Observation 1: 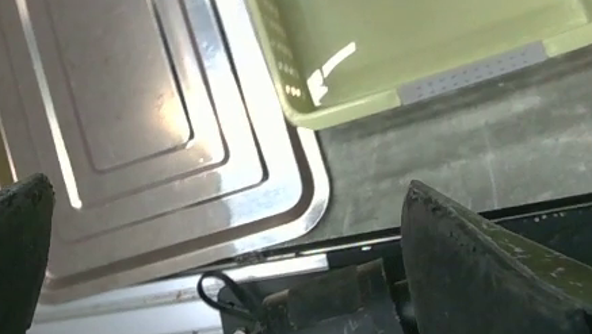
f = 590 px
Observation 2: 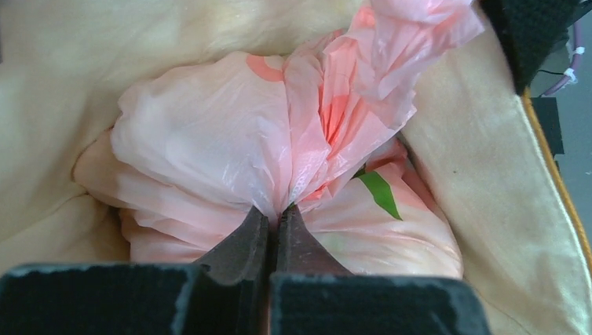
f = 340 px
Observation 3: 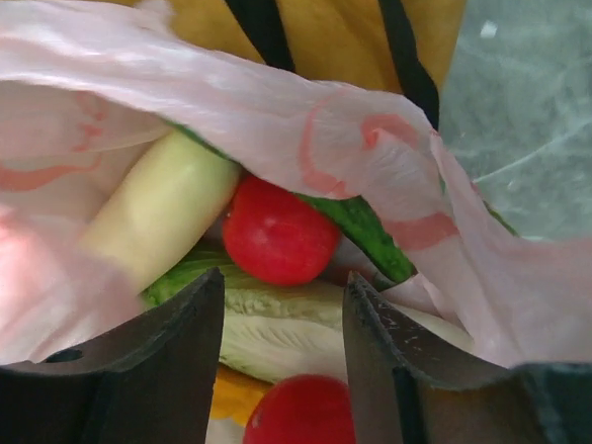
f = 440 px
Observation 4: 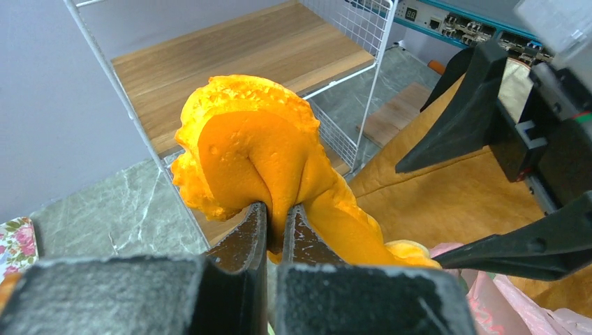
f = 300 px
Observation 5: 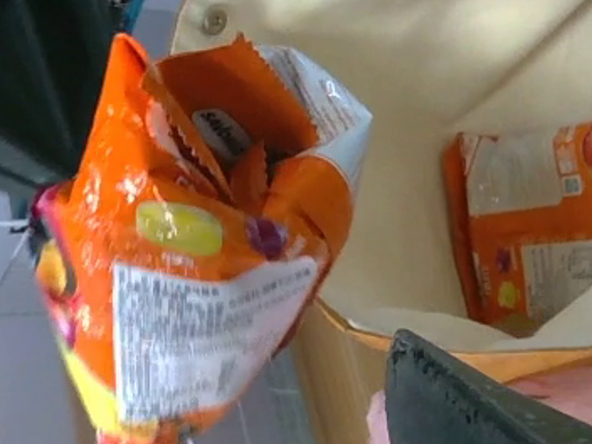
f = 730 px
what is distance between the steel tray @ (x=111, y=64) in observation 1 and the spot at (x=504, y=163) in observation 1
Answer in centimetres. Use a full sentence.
Between the steel tray @ (x=111, y=64) in observation 1 and the spot at (x=504, y=163) in observation 1, the distance is 29 centimetres.
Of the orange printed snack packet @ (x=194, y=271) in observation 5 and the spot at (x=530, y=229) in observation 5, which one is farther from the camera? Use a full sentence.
Of the spot at (x=530, y=229) in observation 5 and the orange printed snack packet @ (x=194, y=271) in observation 5, the more remote from the camera is the spot at (x=530, y=229) in observation 5.
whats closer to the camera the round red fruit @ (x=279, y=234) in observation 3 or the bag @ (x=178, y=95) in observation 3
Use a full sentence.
Of the round red fruit @ (x=279, y=234) in observation 3 and the bag @ (x=178, y=95) in observation 3, the one in front from the camera's view is the bag.
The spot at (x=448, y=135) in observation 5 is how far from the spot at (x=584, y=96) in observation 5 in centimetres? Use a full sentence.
The vector from the spot at (x=584, y=96) in observation 5 to the spot at (x=448, y=135) in observation 5 has a length of 9 centimetres.
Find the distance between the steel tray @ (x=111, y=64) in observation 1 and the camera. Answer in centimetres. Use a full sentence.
From the lens, the steel tray @ (x=111, y=64) in observation 1 is about 44 centimetres away.
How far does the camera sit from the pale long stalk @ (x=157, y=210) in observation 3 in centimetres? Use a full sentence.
From the lens, the pale long stalk @ (x=157, y=210) in observation 3 is about 27 centimetres away.
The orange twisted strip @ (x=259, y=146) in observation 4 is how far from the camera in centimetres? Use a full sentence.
The z-distance from the camera to the orange twisted strip @ (x=259, y=146) in observation 4 is 11 centimetres.
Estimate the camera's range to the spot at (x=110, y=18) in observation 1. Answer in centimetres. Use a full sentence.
The depth of the spot at (x=110, y=18) in observation 1 is 43 centimetres.
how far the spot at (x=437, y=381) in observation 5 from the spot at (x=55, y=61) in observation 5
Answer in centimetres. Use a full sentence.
The distance from the spot at (x=437, y=381) in observation 5 to the spot at (x=55, y=61) in observation 5 is 14 centimetres.
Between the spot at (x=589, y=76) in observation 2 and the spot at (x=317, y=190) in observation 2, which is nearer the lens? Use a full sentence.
Between the spot at (x=317, y=190) in observation 2 and the spot at (x=589, y=76) in observation 2, the lens is nearest to the spot at (x=317, y=190) in observation 2.
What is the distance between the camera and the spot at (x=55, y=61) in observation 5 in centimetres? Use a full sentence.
The spot at (x=55, y=61) in observation 5 is at a depth of 20 centimetres.
